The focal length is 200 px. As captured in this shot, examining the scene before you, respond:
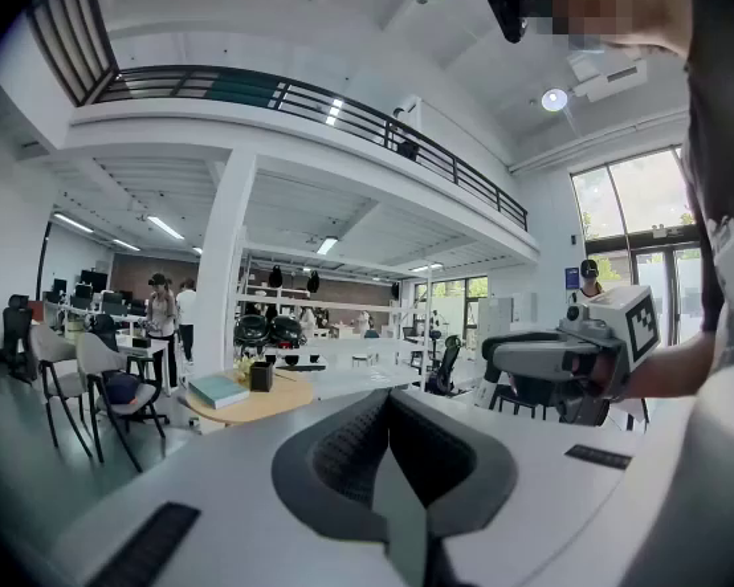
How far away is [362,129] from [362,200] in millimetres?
921

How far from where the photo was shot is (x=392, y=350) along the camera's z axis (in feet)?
6.682

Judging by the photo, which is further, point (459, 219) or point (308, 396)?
point (459, 219)

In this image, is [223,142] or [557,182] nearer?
[223,142]

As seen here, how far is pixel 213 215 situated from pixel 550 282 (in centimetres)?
542.6

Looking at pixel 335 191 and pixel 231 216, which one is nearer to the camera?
pixel 231 216

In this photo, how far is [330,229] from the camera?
3.649 m

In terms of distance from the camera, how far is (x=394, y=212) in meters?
2.860

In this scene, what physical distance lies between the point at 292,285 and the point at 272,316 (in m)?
4.304

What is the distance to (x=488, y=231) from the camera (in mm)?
2656

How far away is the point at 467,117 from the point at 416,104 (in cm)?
116.9

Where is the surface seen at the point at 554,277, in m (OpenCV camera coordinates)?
(3.914, -0.316, 3.183)

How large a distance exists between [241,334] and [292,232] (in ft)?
9.601

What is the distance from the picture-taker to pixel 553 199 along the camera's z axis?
122.99 inches

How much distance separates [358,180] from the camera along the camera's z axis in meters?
1.791

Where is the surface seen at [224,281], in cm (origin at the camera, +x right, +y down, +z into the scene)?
(-105.7, -8.3, 133.1)

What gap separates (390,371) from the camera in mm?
2453

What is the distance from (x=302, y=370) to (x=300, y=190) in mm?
2288

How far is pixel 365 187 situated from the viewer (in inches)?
74.20

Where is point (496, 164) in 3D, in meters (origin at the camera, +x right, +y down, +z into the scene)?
(2.930, -2.977, 3.565)

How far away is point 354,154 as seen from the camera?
5.793ft

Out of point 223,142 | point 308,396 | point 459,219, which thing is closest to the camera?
point 308,396

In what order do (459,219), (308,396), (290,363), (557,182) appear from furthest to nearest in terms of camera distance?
1. (557,182)
2. (459,219)
3. (290,363)
4. (308,396)
